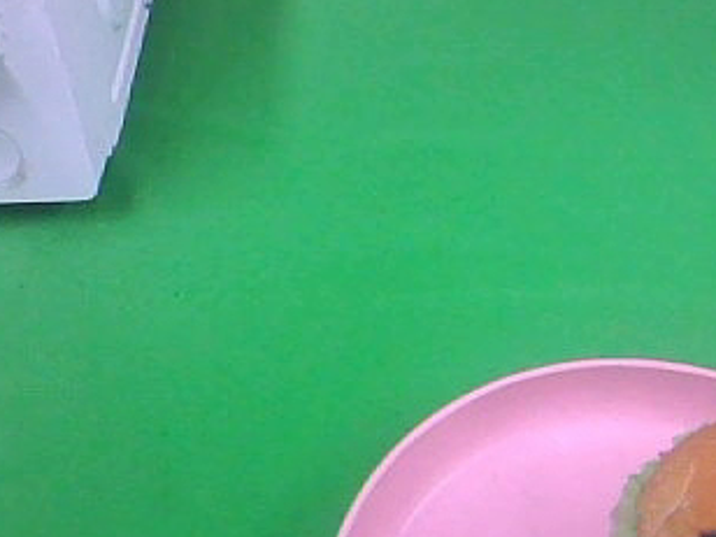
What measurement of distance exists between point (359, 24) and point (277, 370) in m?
0.249

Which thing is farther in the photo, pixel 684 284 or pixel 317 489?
pixel 684 284

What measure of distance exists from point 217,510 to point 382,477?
0.068 metres

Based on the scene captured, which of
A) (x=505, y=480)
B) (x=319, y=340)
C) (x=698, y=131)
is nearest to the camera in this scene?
(x=505, y=480)

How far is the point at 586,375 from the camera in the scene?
42.5 cm

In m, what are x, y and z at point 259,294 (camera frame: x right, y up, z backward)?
(-0.043, -0.011, -0.506)

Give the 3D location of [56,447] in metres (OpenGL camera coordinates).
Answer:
(-0.117, -0.070, -0.453)

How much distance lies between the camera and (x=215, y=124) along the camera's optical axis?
590mm

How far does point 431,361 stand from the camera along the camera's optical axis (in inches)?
18.66

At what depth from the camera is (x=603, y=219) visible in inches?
20.80

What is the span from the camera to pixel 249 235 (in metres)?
0.531

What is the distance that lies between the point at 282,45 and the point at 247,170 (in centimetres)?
10.4

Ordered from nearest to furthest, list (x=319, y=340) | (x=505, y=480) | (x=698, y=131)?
(x=505, y=480), (x=319, y=340), (x=698, y=131)

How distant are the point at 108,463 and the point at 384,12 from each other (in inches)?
12.60

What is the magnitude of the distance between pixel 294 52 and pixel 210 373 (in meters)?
0.224

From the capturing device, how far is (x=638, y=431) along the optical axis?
1.415 feet

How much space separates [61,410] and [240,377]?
7.2cm

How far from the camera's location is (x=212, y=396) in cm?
46.7

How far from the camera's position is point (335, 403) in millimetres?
461

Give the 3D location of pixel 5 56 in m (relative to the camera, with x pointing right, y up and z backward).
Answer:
(-0.141, 0.085, -0.475)

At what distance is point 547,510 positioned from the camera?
415 mm

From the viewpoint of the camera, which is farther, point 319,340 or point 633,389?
point 319,340

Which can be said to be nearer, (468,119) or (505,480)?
(505,480)
